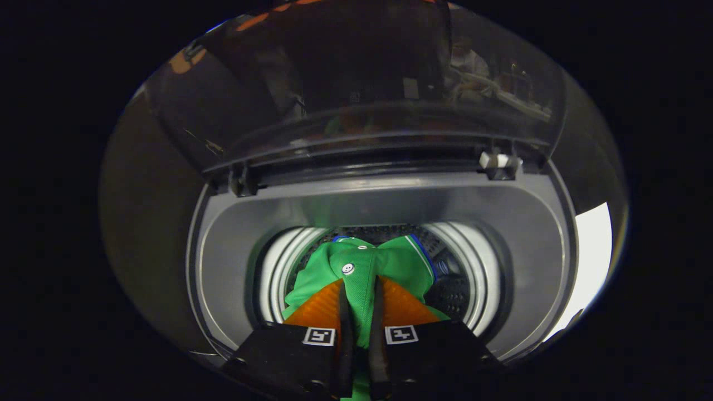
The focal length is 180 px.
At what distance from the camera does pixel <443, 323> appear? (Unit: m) 0.069 m
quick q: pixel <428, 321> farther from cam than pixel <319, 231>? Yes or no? no
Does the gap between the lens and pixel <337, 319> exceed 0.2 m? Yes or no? no
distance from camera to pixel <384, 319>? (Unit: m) 0.086 m
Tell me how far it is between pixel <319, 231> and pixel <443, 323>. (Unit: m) 0.205 m
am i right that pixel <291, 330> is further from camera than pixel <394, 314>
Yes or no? no
